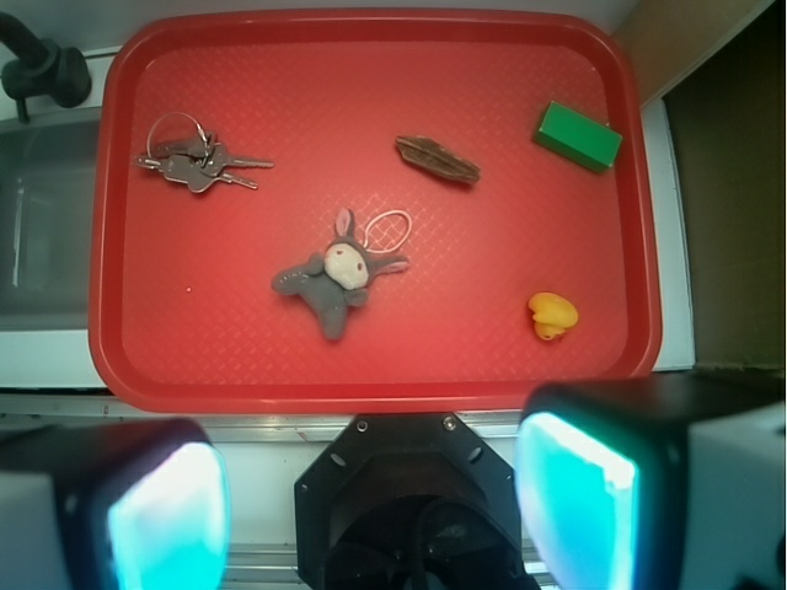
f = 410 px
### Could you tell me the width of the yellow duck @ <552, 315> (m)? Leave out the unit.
0.025

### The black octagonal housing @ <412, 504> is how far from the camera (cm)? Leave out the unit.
16.3

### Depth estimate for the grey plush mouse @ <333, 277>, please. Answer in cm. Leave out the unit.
21.2

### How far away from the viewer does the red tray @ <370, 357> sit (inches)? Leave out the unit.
9.0

